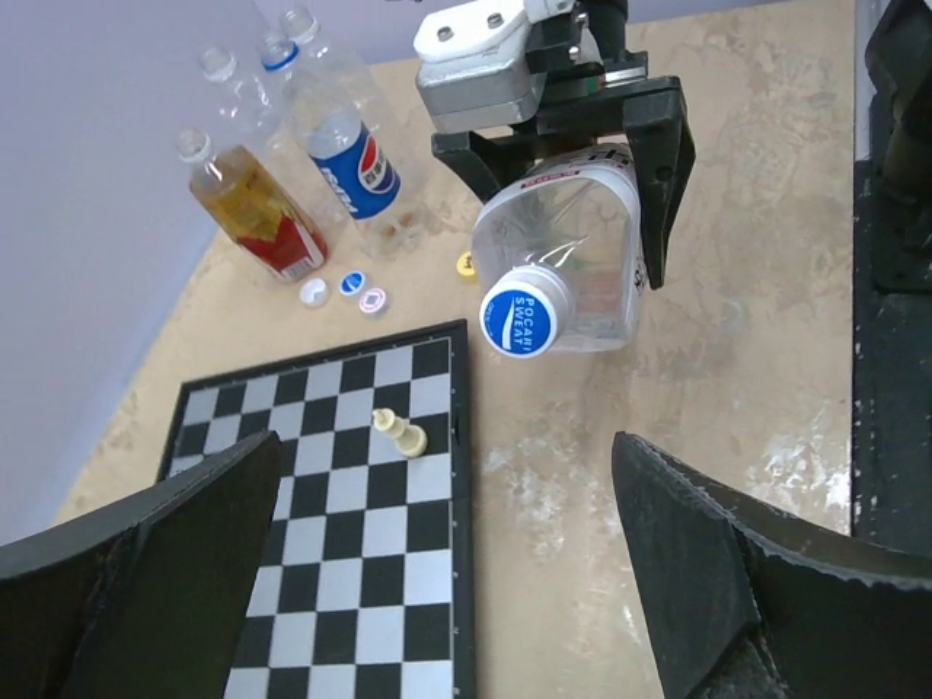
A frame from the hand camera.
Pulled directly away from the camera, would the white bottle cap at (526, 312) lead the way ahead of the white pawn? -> no
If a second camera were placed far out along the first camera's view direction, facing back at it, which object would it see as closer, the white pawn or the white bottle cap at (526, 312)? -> the white pawn
